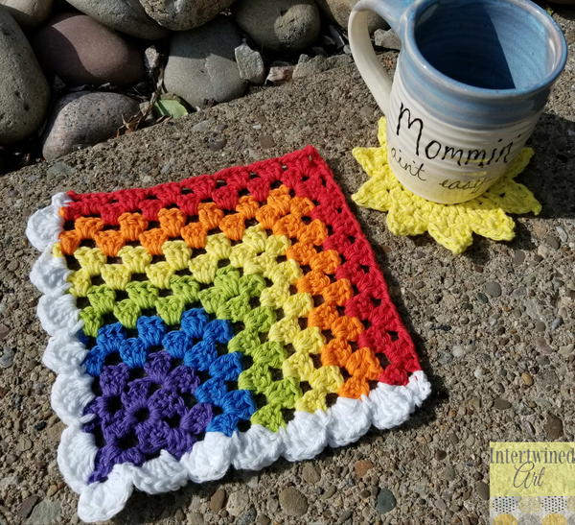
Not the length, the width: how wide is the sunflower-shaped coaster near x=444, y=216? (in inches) Roughly 5.0 inches
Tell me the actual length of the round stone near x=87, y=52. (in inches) Roughly 3.6 inches
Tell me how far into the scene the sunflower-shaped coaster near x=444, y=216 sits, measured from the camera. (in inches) Roughly 24.7 inches
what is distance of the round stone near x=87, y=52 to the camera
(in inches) Roughly 28.8 inches
